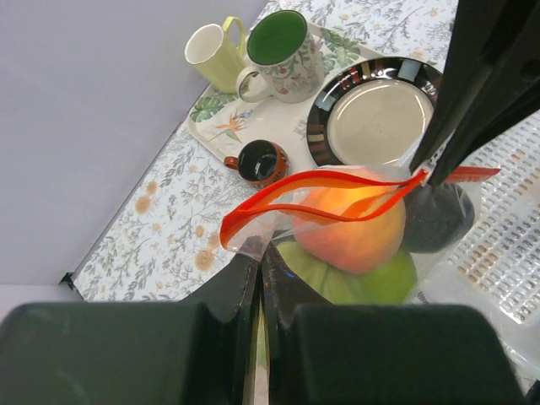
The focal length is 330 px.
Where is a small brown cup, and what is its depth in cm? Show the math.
Position in the image: (261, 164)
Endpoints: (240, 173), (284, 150)
Size in pixels = sqrt((284 - 240)^2 + (173 - 150)^2) = 50 px
Real size: about 8.2 cm
Distance = focal length * real size / size in pixels = 330 * 8.2 / 50 = 54.1 cm
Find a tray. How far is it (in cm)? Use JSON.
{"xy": [224, 122], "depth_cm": 65.6}
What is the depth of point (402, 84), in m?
0.515
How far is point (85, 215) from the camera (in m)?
0.696
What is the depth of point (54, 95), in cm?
53.3
